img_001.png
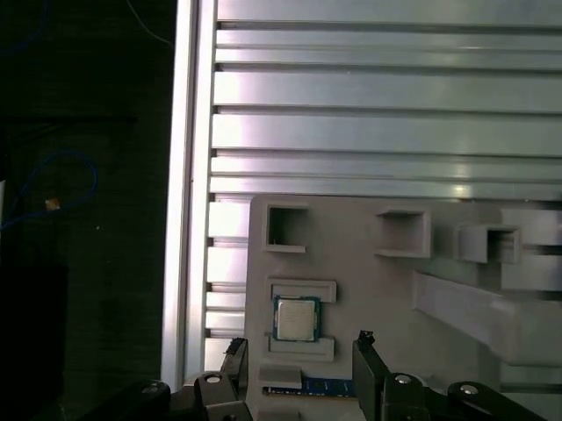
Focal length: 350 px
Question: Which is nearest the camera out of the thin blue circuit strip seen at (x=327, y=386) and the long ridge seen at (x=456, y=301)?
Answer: the long ridge

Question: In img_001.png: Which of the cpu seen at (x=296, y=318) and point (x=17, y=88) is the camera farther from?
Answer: point (x=17, y=88)

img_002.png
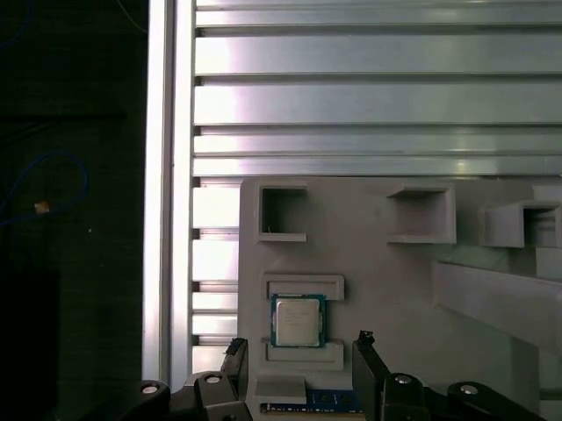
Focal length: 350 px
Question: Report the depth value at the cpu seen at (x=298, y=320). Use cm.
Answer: 24 cm

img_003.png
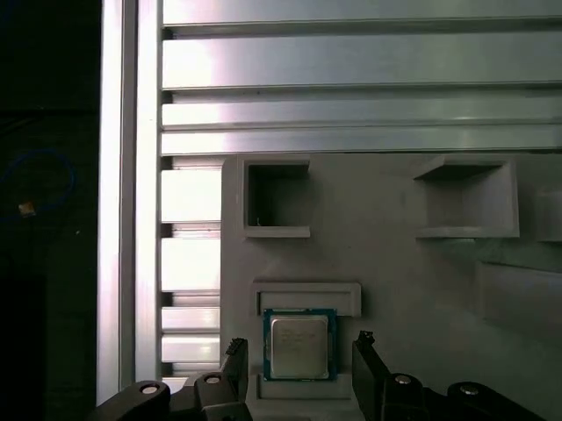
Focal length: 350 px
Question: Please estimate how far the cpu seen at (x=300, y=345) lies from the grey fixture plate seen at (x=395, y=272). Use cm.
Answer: 7 cm

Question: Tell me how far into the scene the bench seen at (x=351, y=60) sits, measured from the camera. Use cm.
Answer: 21 cm

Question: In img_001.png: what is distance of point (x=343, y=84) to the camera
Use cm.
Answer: 31 cm

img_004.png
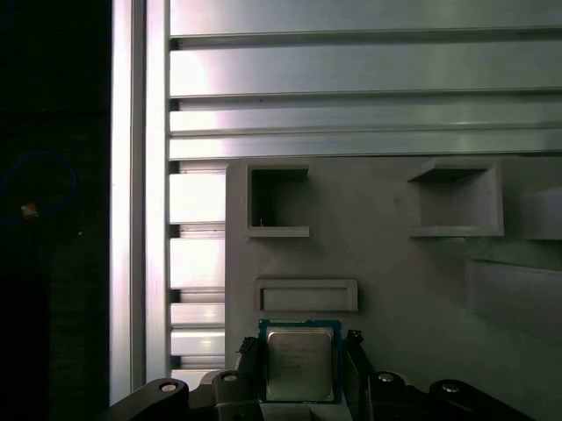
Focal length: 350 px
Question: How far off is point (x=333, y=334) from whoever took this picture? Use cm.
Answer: 15 cm

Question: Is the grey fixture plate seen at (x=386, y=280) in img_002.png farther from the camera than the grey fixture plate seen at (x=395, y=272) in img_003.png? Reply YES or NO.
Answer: YES

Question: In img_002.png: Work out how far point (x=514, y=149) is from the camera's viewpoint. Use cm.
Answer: 26 cm

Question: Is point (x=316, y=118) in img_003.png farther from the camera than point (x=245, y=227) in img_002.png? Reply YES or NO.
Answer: NO

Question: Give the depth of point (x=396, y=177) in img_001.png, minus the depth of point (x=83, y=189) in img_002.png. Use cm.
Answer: -83 cm

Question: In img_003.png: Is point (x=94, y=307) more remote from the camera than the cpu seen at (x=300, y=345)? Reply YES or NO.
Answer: YES

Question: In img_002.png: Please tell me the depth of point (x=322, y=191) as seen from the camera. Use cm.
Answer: 26 cm

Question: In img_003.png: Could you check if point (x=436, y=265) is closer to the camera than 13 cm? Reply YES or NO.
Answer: NO

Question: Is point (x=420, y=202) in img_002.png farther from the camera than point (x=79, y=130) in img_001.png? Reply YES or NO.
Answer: NO

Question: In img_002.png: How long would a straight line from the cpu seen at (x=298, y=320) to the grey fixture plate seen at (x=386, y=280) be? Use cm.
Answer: 7 cm

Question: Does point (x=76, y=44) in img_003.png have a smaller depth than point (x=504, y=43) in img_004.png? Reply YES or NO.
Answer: NO

